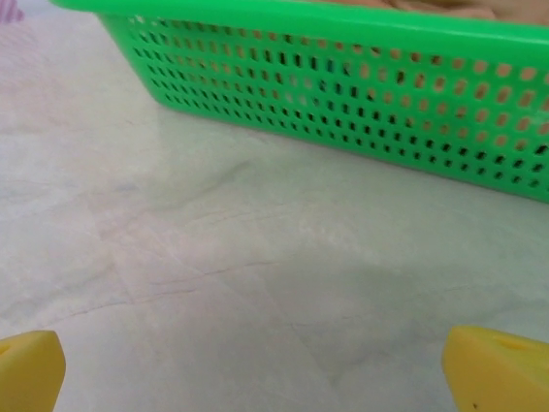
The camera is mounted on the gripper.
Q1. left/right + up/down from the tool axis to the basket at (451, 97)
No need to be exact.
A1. Aligning the claw with the basket in the gripper's frame takes 8 cm to the right and 4 cm up.

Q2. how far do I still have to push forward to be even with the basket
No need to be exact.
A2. Projected onto the approach axis, the distance from the fingertips to the basket comes to 9 cm.

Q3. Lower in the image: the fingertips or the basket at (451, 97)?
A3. The fingertips are lower in the image.

